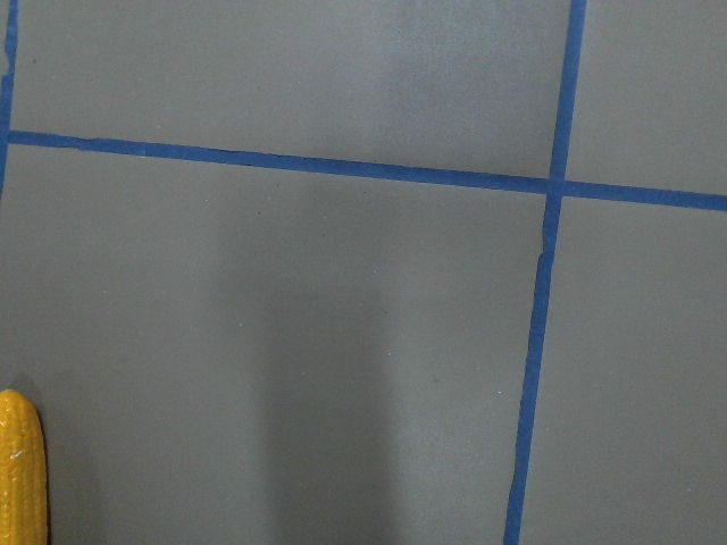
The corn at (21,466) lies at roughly 359 mm from the camera.
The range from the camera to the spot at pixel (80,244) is 382 mm.
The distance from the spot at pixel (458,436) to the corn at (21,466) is 300 mm.
